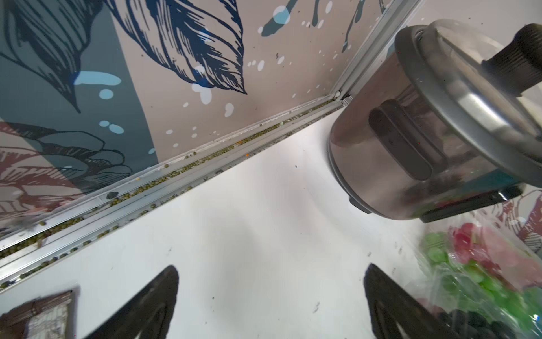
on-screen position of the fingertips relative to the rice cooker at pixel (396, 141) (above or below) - below
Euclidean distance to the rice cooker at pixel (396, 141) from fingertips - 159 mm
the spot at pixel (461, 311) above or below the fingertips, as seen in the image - below
